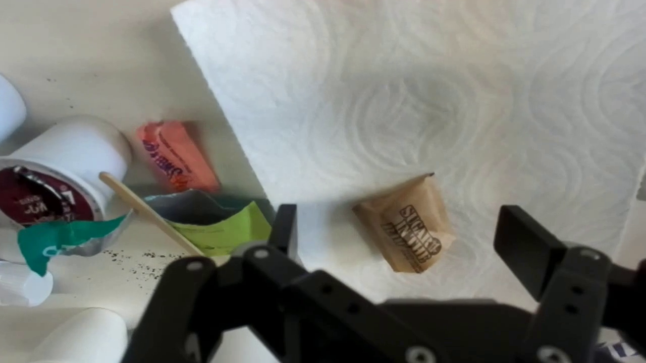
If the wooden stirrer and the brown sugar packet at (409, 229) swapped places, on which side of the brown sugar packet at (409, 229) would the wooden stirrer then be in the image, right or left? right
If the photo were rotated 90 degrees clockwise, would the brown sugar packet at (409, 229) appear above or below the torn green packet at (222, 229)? below
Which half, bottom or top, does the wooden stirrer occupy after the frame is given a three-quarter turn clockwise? bottom
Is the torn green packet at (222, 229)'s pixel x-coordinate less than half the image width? yes
